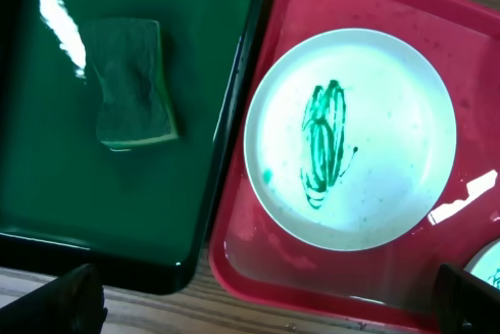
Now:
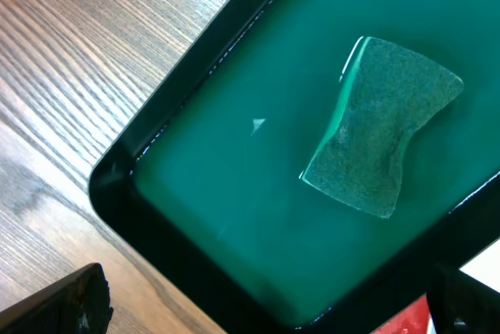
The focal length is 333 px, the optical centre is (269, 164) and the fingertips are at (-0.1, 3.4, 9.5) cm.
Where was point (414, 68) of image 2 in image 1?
[117, 28]
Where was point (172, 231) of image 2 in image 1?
[42, 246]
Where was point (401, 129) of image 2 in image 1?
[143, 73]
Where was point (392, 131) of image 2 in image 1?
[134, 76]
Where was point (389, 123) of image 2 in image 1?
[125, 70]
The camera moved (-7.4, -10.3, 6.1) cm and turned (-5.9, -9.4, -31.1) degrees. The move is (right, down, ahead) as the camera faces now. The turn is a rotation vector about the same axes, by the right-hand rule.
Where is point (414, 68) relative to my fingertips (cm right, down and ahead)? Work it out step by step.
Match in image 1: (117, 28)
Lens distortion: small
Without the rotation = (117, 28) rotated by (5.9, 9.4, 31.1) degrees = (270, -53)
Shift in x = 270 - 414 = -144 px
Pixels from centre = 270 - 269 = 1 px
Depth = (focal length × move right - pixels from centre × move ahead) / shift = (333 × (-7.4) - 1 × 6.1) / (-144) = (-2464.2 - 6.1) / (-144) = -2470.3 / (-144) = 17.2 cm
Right of the camera = (x - centre x) × depth / focal length = (414 - 269) × 17.2 / 333 = 7.5 cm
Down from the camera = (y - centre y) × depth / focal length = (68 - 164) × 17.2 / 333 = -5.0 cm
Offset = (right, down, depth) - fingertips = (7.5, -5.0, 17.2) - (-0.1, 3.4, 9.5) = (7.6, -8.4, 7.7) cm
If I closed now, would that point be between the fingertips? no
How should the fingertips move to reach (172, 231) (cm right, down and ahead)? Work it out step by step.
Match in image 1: (42, 246)
Lens distortion: small
Without the rotation = (42, 246) rotated by (5.9, 9.4, 31.1) degrees = (113, 104)
Shift in y = 104 - 231 = -127 px
Pixels from centre = 104 - 164 = -60 px
Depth = (focal length × move down - pixels from centre × move ahead) / shift = (333 × (-10.3) - (-60) × 6.1) / (-127) = (-3429.9 - (-366)) / (-127) = -3063.9 / (-127) = 24.1 cm
Right of the camera = (x - centre x) × depth / focal length = (172 - 269) × 24.1 / 333 = -7.0 cm
Down from the camera = (y - centre y) × depth / focal length = (231 - 164) × 24.1 / 333 = 4.8 cm
Offset = (right, down, depth) - fingertips = (-7.0, 4.8, 24.1) - (-0.1, 3.4, 9.5) = (-6.9, 1.4, 14.6) cm
If I closed now, would that point be between the fingertips? no
